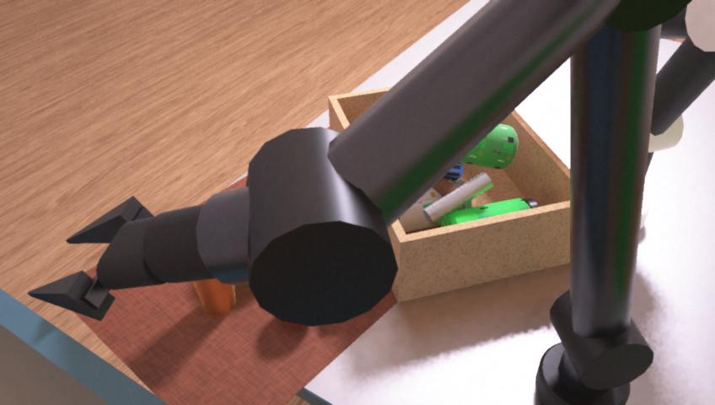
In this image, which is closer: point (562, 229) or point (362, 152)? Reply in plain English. Between point (562, 229) and point (362, 152), the one closer to the camera is point (362, 152).
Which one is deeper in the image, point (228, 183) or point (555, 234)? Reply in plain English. Of the pair point (555, 234) and point (228, 183), the one farther out is point (228, 183).
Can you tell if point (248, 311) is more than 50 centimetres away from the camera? Yes
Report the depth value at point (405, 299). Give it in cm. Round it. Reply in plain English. The distance between the lens and point (405, 299) is 91 centimetres.
